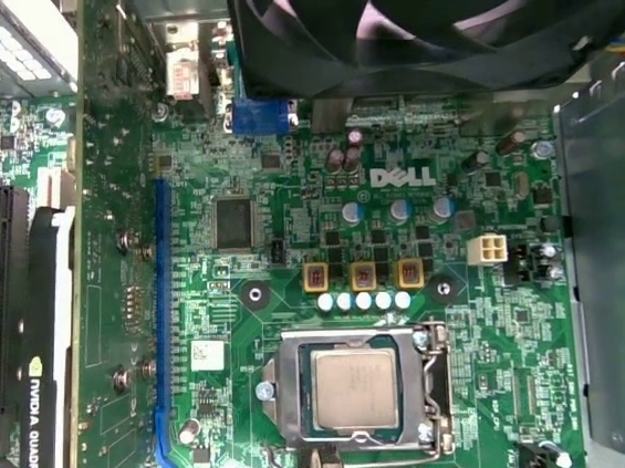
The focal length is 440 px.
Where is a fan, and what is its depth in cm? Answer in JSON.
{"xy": [414, 45], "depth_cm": 12.0}
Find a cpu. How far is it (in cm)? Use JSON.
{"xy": [355, 395], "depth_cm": 16.6}
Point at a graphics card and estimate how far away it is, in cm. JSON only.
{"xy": [33, 365], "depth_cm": 10.6}
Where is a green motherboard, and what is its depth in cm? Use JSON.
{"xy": [249, 165], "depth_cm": 18.1}
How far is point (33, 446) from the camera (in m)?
0.105
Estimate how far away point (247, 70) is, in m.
0.115
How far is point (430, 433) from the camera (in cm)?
16.8
